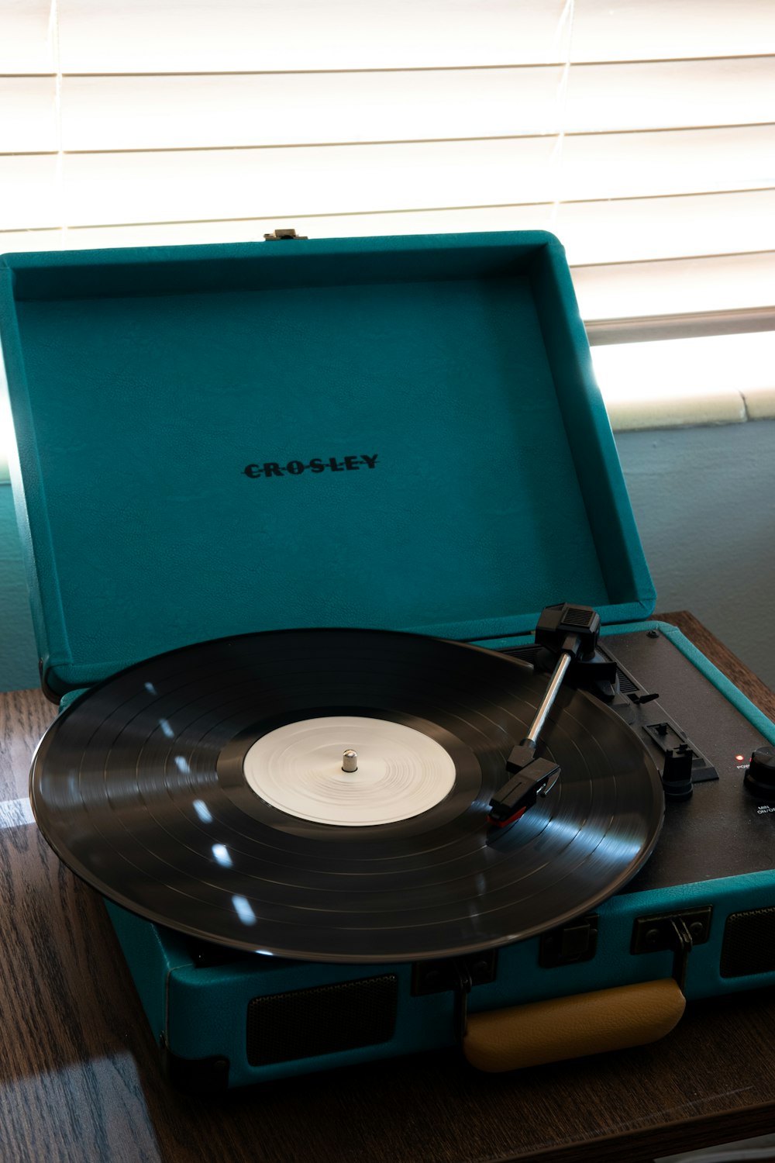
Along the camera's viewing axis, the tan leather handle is 78.4 centimeters out.
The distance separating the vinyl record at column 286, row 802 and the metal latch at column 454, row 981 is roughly 12.5 centimeters.
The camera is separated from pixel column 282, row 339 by 112.5 centimeters.
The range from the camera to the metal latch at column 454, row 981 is 76.5 centimeters.
